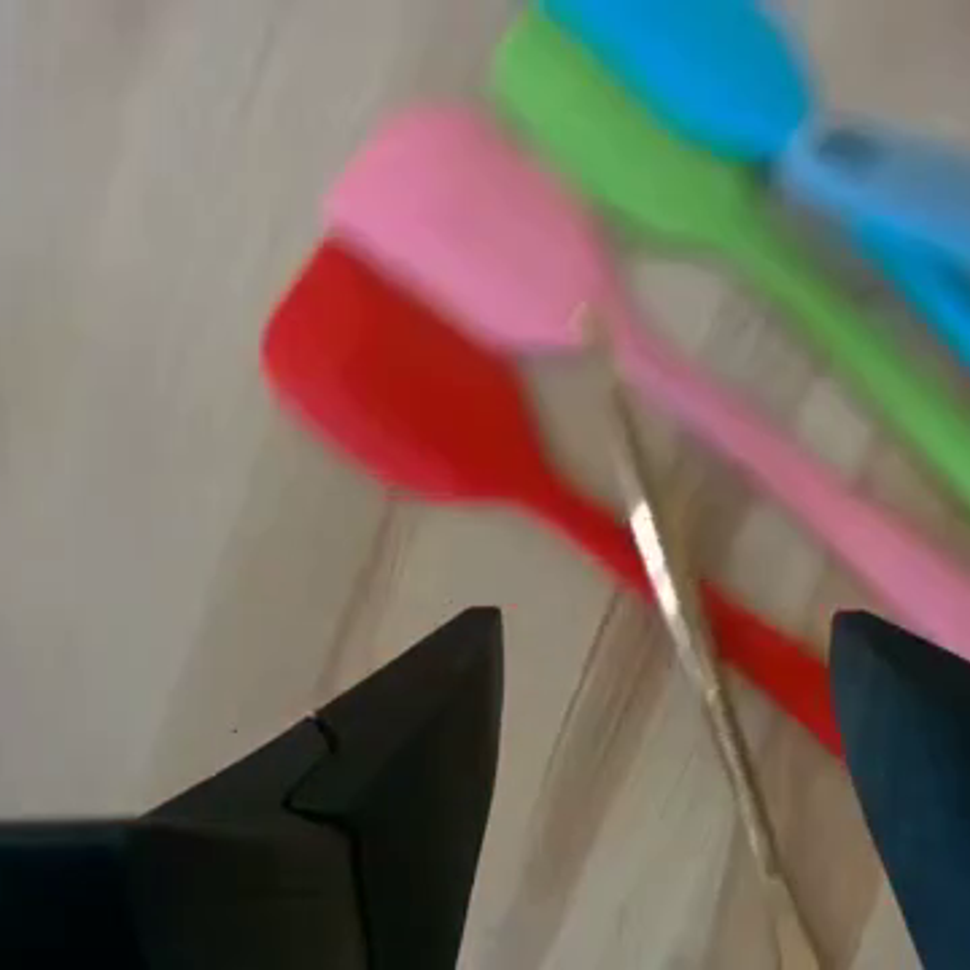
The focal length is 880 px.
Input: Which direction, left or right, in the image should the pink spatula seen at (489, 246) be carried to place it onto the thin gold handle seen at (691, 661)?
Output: right
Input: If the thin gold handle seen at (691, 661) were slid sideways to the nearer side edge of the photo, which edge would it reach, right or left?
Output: right
